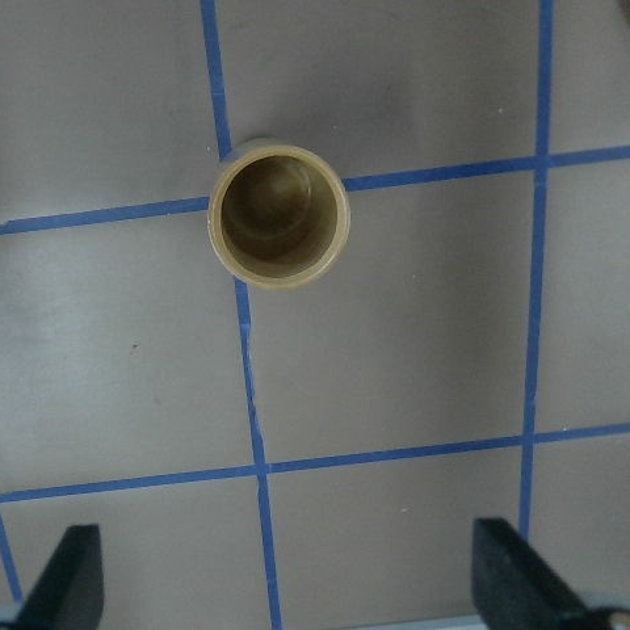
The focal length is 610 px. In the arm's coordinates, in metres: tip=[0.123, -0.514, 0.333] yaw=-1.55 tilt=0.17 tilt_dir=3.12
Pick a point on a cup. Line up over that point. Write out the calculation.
Cup: pixel (280, 202)
Going straight down, the gripper lands at: (255, 275)
Gap right in the image ≈ 0.018 m
Gap up in the image ≈ 0.059 m
Image right, in the arm's axes = (cos(yaw), sin(yaw)) = (cos(-1.55), sin(-1.55)) = (0.021, -1.000)
Image up, in the arm's axes = (-sin(yaw), cos(yaw)) = (1.000, 0.021)
Move = gap right × image right + gap up × image up = 0.018 × (0.021, -1.000) + 0.059 × (1.000, 0.021) = (0.059, -0.017) m
Target = tip + move = (0.123, -0.514) + (0.059, -0.017) = (0.182, -0.531) m
Distance to move = √(0.059² + (-0.017)²) = 0.061 m
Lined up to begin with (within 0.02 m)? 0.061 ≥ 0.02, so no
